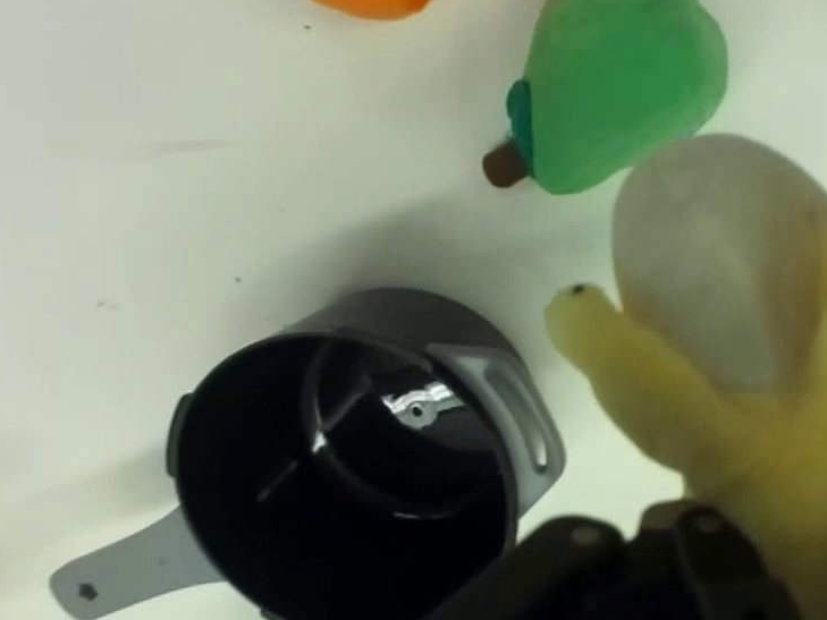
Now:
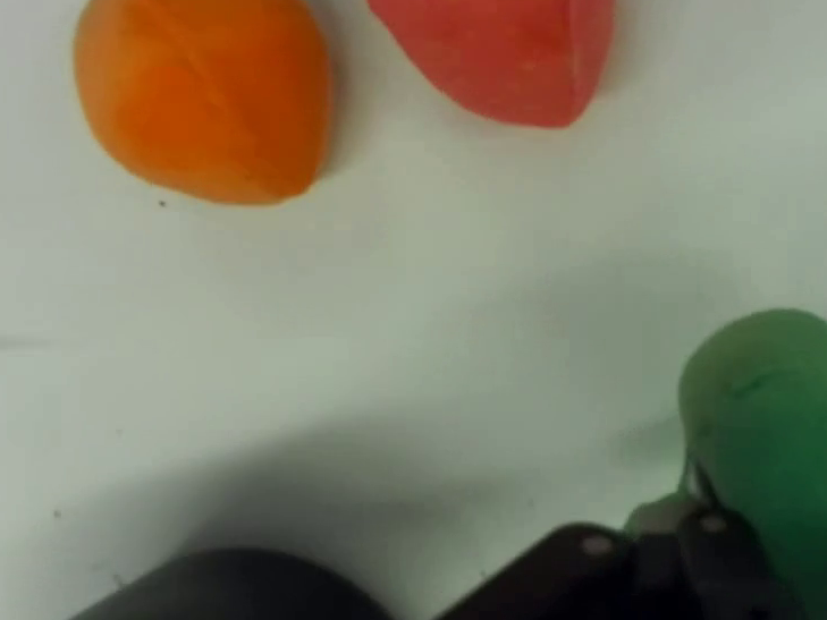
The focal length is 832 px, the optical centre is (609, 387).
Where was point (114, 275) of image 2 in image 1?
[273, 86]
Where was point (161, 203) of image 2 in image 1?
[308, 26]
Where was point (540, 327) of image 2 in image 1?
hidden
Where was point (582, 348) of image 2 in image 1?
hidden
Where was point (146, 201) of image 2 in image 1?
[296, 25]
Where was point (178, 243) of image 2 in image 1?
[322, 57]
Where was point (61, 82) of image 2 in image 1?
out of view
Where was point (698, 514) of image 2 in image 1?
on the gripper
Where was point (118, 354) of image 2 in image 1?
[279, 148]
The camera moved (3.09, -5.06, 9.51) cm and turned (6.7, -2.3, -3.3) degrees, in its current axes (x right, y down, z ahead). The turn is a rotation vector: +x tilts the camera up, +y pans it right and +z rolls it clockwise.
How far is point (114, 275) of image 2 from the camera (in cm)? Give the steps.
Same point in image 1: (273, 86)
Lens distortion: small
With the camera's turn undone = (273, 86) rotated by (-6.7, 2.3, 3.3) degrees = (336, 179)
Parallax in x = 336 - 114 = 222 px
Pixels from centre = 336 - 609 = -273 px
Depth = (focal length * move right - pixels from centre * move ahead) / parallax = (832 * 3.09 - (-273) * 9.51) / 222 = (2570.88 - (-2596.23)) / 222 = 5167.11 / 222 = 23.3 cm
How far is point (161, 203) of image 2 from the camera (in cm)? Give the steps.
Same point in image 1: (308, 26)
Lens distortion: small
With the camera's turn undone = (308, 26) rotated by (-6.7, 2.3, 3.3) degrees = (374, 126)
Parallax in x = 374 - 161 = 213 px
Pixels from centre = 374 - 609 = -235 px
Depth = (focal length * move right - pixels from centre * move ahead) / parallax = (832 * 3.09 - (-235) * 9.51) / 213 = (2570.88 - (-2234.85)) / 213 = 4805.73 / 213 = 22.6 cm
